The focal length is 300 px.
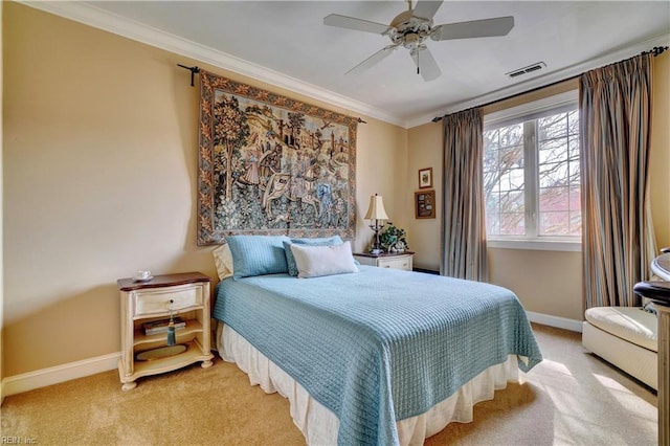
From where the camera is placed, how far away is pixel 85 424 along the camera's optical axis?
65.7 inches

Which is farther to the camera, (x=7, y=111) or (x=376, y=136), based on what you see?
(x=376, y=136)

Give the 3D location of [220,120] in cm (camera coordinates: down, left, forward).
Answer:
(-96, 108, 281)

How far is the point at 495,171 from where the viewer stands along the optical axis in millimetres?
3754

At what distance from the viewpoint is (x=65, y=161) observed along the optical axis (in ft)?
7.07

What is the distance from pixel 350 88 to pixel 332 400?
3254 mm

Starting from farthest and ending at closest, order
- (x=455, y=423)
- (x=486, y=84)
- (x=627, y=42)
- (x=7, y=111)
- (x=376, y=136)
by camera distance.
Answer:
(x=376, y=136), (x=486, y=84), (x=627, y=42), (x=7, y=111), (x=455, y=423)

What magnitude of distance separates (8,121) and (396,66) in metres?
3.10

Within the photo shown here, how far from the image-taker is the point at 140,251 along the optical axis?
8.00ft

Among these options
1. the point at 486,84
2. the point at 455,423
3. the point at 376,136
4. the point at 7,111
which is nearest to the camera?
the point at 455,423

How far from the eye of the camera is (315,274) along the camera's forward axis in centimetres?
252

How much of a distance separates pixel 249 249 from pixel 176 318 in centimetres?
85

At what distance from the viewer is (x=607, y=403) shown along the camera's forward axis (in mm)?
1843

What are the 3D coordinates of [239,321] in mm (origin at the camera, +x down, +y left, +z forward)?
(743, 719, 2238)

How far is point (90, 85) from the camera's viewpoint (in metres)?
2.25

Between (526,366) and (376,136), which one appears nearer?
(526,366)

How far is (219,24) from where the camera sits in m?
2.38

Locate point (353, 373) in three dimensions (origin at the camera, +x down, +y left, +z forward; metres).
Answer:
(0.64, -0.08, 1.27)

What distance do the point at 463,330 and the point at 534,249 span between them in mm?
2325

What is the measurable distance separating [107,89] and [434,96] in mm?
3407

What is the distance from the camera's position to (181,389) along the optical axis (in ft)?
6.65

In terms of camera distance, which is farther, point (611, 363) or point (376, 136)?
point (376, 136)

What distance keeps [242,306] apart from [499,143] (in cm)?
353
